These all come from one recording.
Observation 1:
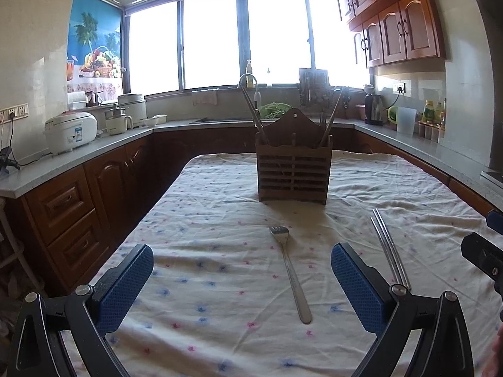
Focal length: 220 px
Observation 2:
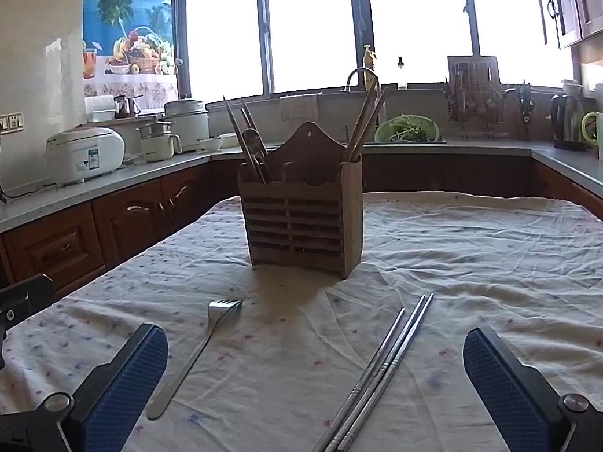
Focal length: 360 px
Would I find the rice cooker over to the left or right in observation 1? left
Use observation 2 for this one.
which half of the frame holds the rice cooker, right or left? left
